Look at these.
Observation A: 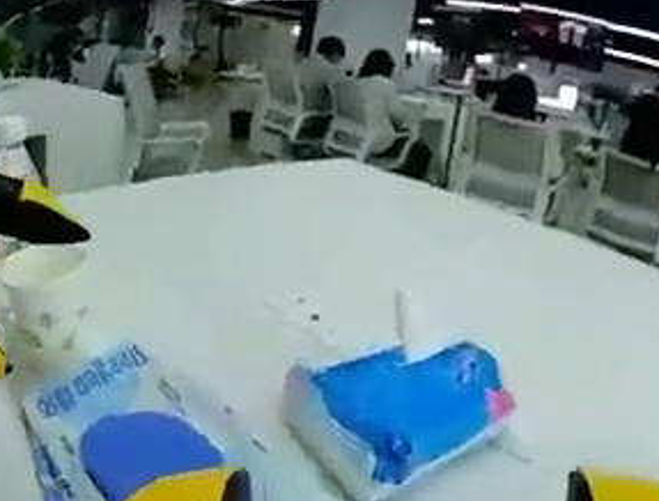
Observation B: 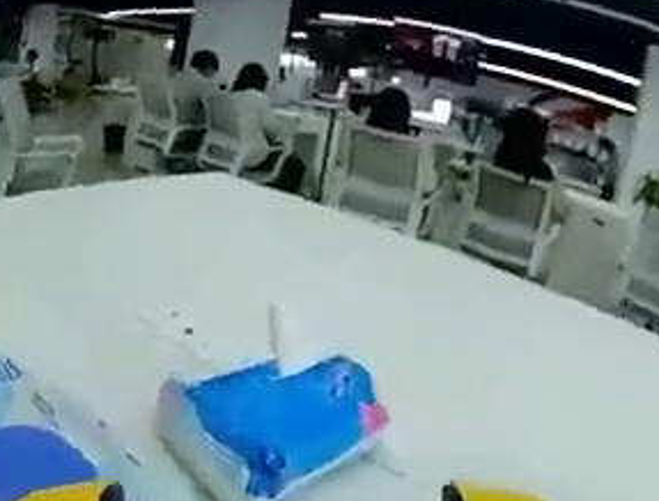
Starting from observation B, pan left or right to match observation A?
Left
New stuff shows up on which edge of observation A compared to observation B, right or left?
Left
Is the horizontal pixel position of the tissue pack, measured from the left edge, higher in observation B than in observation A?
No
